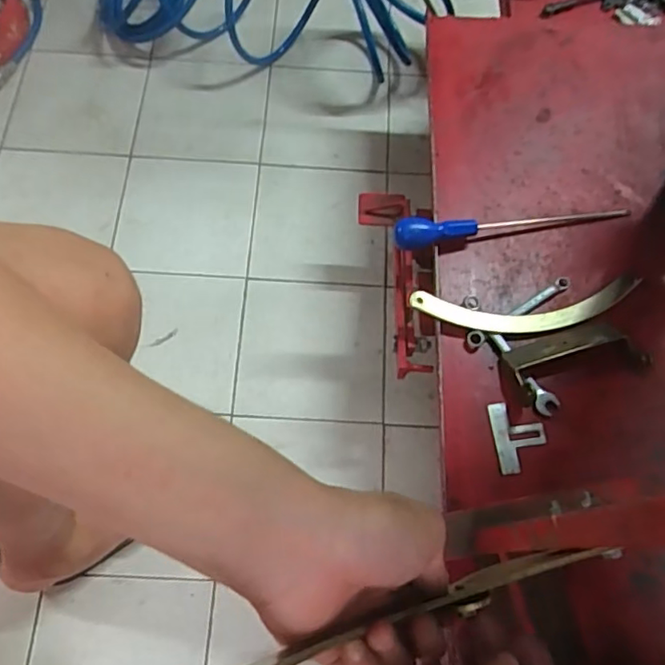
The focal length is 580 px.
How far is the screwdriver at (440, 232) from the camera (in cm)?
64.8
